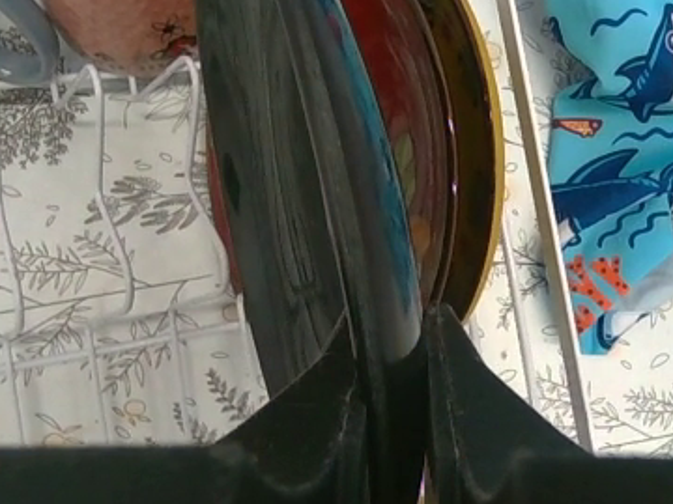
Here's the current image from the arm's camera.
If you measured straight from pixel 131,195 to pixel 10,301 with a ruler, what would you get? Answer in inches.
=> approx 2.6 in
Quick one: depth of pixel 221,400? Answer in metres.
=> Its depth is about 0.324 m.
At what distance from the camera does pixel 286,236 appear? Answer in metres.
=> Estimated at 0.180 m.
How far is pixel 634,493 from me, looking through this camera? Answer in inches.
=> Close to 1.3 in.
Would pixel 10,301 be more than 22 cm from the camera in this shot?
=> yep
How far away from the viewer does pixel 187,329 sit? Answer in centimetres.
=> 32.4 cm from the camera.
